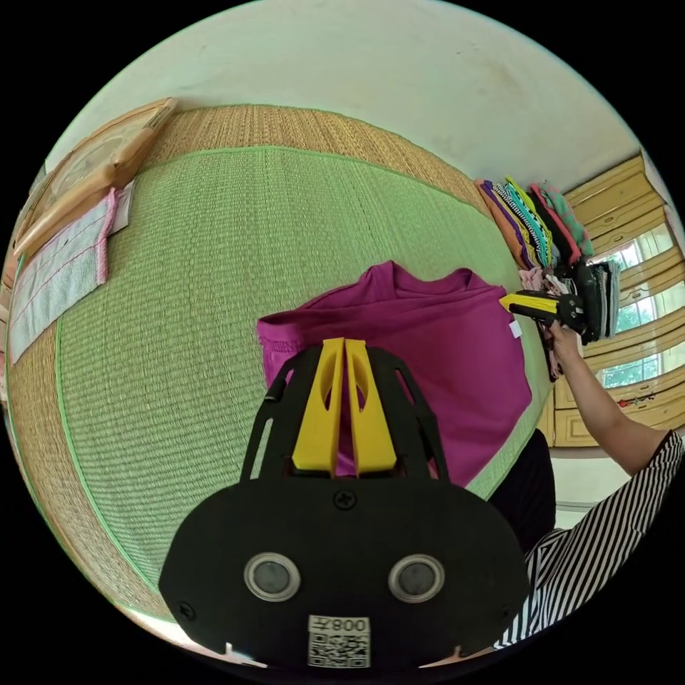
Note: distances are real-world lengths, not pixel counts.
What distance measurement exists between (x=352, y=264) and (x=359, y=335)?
87 mm

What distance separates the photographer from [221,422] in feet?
0.483

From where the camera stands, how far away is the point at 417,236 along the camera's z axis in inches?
11.57

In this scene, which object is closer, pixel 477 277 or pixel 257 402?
pixel 257 402

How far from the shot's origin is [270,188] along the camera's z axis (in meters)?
0.202

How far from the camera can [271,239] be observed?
194 mm

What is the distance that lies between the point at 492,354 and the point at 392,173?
412mm

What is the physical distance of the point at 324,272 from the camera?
21.2cm

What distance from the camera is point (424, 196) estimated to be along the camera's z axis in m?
0.341

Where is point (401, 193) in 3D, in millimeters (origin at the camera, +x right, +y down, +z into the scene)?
(104, -294, 306)

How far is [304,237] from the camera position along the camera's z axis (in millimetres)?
210

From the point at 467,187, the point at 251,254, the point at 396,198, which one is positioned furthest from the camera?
the point at 467,187

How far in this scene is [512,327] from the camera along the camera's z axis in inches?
13.92

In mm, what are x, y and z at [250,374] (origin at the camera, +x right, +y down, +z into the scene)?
(-84, 23, 166)

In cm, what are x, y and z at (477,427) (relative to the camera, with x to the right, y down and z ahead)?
(20.4, 12.1, 26.1)

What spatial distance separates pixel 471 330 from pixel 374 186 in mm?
295

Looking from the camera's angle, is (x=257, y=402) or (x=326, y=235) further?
(x=326, y=235)

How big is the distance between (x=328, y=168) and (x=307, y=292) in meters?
0.241

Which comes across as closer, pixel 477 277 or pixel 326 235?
pixel 326 235

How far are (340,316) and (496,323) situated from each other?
0.335 metres

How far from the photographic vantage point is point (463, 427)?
0.819ft

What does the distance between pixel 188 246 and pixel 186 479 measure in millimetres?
225

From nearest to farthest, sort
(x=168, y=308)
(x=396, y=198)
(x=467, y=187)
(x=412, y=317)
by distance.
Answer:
(x=168, y=308) → (x=412, y=317) → (x=396, y=198) → (x=467, y=187)
